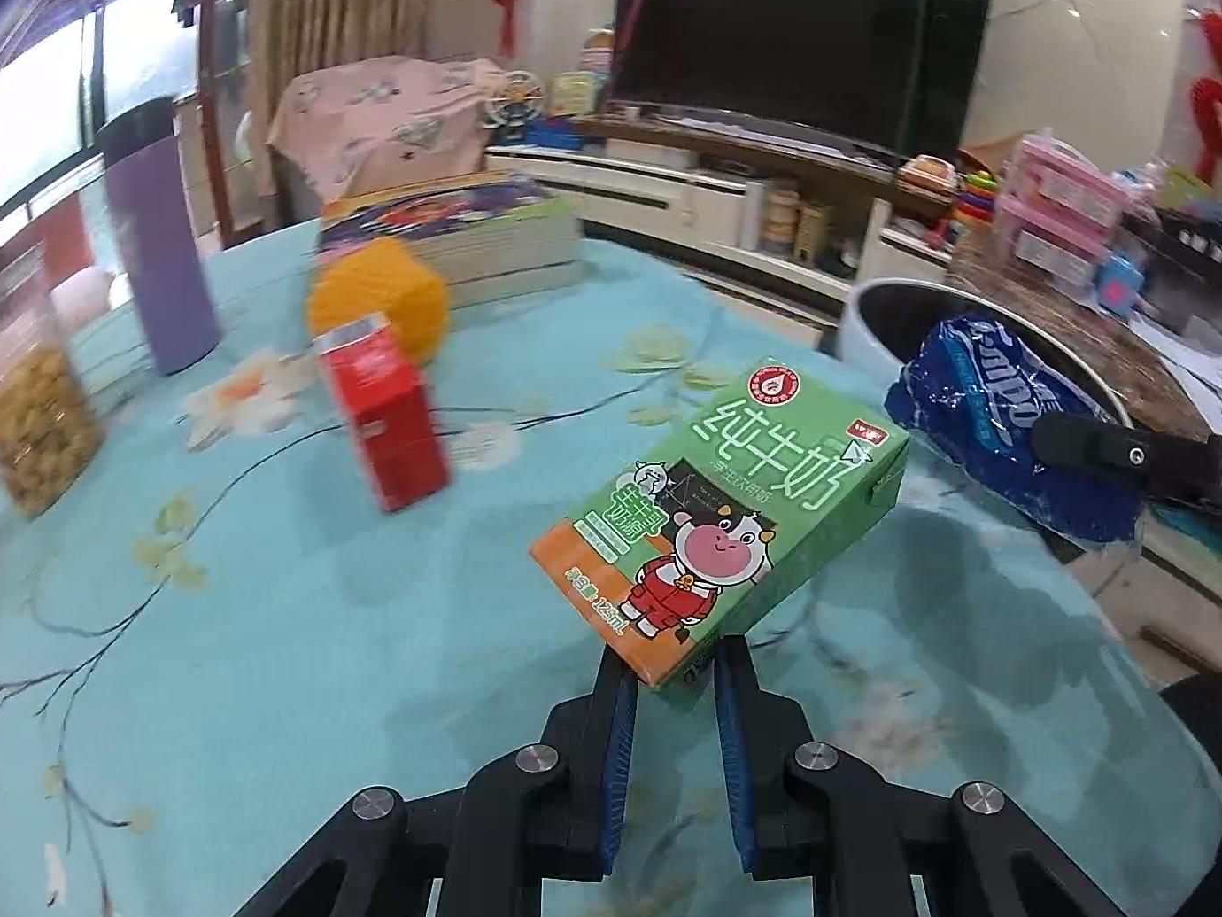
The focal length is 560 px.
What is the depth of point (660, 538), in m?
0.117
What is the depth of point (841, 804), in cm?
6.7
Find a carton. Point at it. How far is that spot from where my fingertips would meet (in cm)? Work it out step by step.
Where the fingertips would meet: at (670, 664), depth ~ 13.1 cm
Carton: at (680, 554), depth ~ 11.5 cm
Ahead = object depth - fingertip depth = 11.5 - 13.1 = -1.6 cm
Right of the fingertips ~ 0.2 cm
Down from the fingertips ~ -2.8 cm
Total distance = sqrt(ahead**2 + right**2 + down**2) = sqrt((-1.6)**2 + 0.2**2 + (-2.8)**2) = 3.2 cm
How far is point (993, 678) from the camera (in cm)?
15.4
